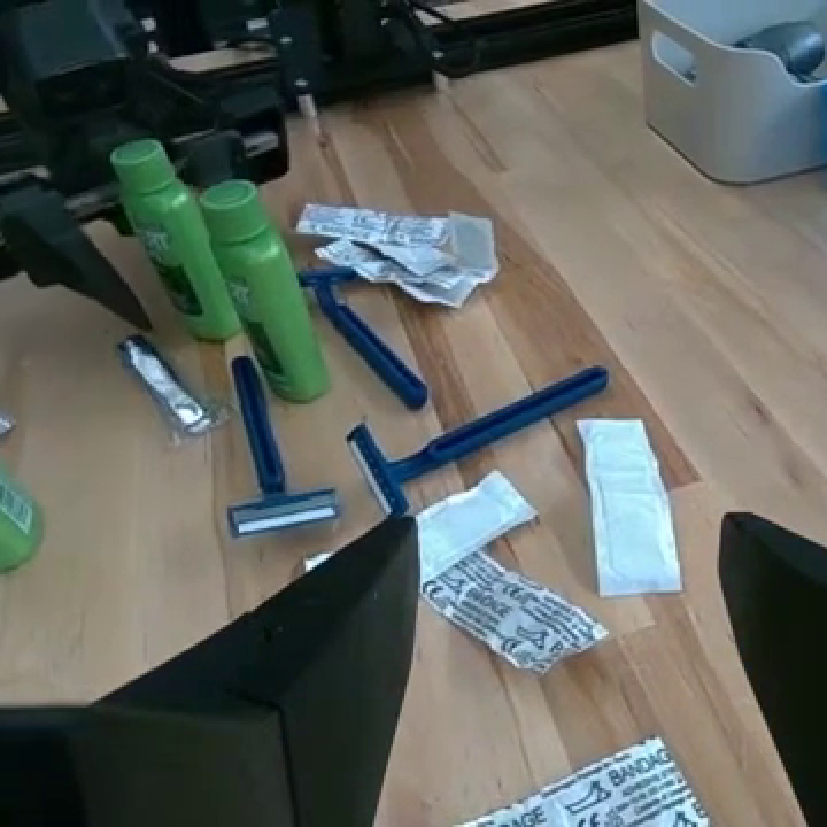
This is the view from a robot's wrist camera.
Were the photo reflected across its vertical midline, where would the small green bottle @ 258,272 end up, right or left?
Right.

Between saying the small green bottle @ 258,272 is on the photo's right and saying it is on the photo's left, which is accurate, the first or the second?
The second.

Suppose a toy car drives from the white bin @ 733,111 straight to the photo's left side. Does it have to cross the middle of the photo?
Yes.

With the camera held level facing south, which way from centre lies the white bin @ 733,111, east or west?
West.

